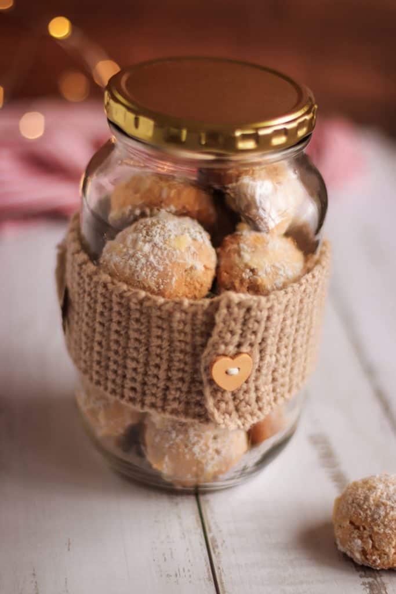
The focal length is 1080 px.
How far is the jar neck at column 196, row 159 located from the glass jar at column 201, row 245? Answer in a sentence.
The distance separating the jar neck at column 196, row 159 and the glass jar at column 201, row 245 is roughly 3 cm.
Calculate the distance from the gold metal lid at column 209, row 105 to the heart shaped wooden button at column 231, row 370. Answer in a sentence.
Taking depth into account, the gold metal lid at column 209, row 105 and the heart shaped wooden button at column 231, row 370 are 9 cm apart.
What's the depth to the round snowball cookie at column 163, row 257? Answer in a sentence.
From where the picture was taken, the round snowball cookie at column 163, row 257 is about 38 cm away.
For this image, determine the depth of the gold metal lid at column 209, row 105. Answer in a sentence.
The camera sees the gold metal lid at column 209, row 105 at a depth of 38 cm.
